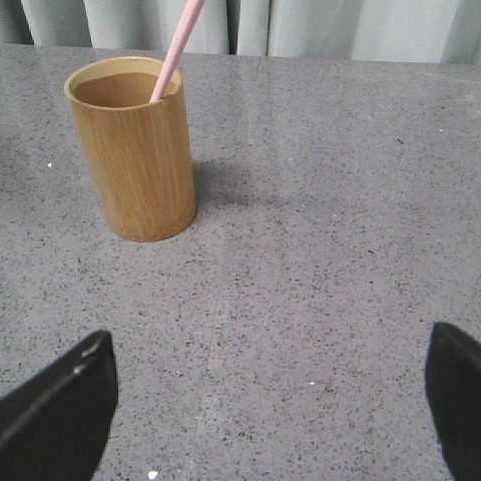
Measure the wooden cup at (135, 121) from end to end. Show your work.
True span: about 14.6 cm
Edge pixels: (114, 58), (173, 235)
Span in the image = sqrt((173 - 114)^2 + (235 - 58)^2) = 187 px
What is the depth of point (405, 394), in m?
0.326
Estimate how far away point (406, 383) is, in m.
0.331
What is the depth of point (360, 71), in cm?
64.9
